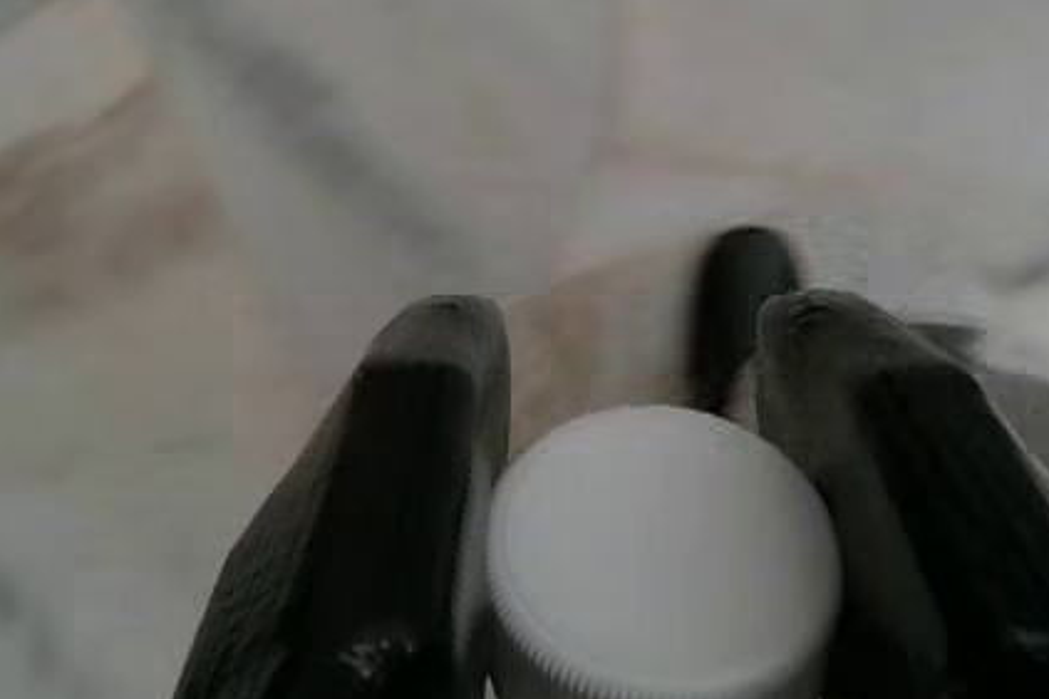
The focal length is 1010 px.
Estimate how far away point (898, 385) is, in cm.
7.1
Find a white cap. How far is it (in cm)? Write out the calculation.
Location: (663, 551)
Opposite edges: (494, 611), (836, 611)
Size in the image = 836 − 494 = 342 px
Real size ≈ 2.4 cm
Depth = focal length × real size ÷ size in the image = 1010 × 2.4 ÷ 342 = 7.1 cm
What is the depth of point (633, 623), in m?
0.070
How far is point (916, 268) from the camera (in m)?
0.645
